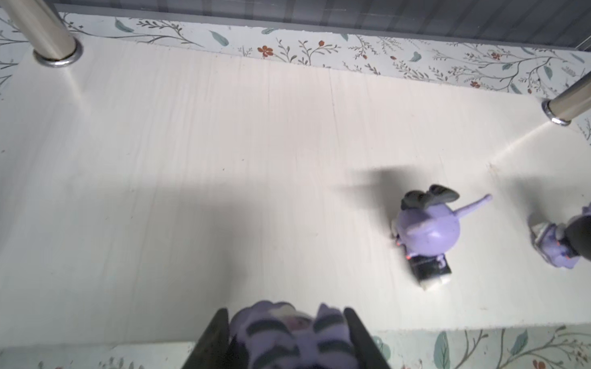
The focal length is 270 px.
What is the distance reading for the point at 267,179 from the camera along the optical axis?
0.186 metres

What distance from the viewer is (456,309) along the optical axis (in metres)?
0.180

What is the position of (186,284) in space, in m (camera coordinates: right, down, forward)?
(-0.061, 0.051, 0.150)

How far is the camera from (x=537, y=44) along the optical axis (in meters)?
0.510

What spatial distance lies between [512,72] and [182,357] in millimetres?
544

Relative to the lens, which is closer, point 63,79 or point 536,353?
point 63,79

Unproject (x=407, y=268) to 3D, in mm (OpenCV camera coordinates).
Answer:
(73, 51, 184)

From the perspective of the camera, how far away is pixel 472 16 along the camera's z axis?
0.432m

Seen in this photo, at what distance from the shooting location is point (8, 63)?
244 mm

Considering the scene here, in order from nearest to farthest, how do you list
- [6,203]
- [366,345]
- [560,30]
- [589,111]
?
[366,345] < [6,203] < [589,111] < [560,30]

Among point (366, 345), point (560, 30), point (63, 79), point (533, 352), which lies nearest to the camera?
point (366, 345)

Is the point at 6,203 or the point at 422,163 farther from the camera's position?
the point at 422,163

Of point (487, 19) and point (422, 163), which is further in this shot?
point (487, 19)

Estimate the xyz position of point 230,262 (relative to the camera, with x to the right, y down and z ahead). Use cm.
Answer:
(-3.8, 4.3, 15.9)

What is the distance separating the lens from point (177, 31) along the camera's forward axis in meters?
0.306

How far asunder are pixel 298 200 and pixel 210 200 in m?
0.058

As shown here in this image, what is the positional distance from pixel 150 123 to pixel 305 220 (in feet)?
0.407

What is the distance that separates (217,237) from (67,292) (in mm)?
78

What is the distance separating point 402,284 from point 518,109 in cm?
22.7

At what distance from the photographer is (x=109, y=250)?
14.7cm

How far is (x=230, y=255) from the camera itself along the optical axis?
0.527ft

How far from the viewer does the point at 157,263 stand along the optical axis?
15.0cm

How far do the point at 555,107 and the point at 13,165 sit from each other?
1.488 feet
